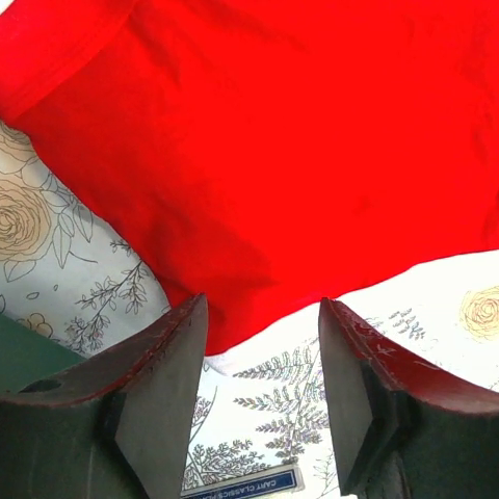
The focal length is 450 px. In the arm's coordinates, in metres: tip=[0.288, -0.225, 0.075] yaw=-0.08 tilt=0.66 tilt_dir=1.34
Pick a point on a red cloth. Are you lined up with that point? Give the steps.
Red cloth: at (311, 145)
Where the gripper would land if lowered vertically: (248, 273)
Gap right in the image ≈ 0.028 m
Gap up in the image ≈ 0.055 m
Image right, in the arm's axes = (cos(yaw), sin(yaw)) = (cos(-0.08), sin(-0.08)) = (0.997, -0.080)
Image up, in the arm's axes = (-sin(yaw), cos(yaw)) = (0.080, 0.997)
Move = gap right × image right + gap up × image up = 0.028 × (0.997, -0.080) + 0.055 × (0.080, 0.997) = (0.032, 0.053) m
New position = tip + move = (0.288, -0.225) + (0.032, 0.053) = (0.320, -0.172) m
Distance to move = √(0.032² + 0.053²) = 0.062 m
Lined up (within 0.02 m)? 0.062 ≥ 0.02, so no
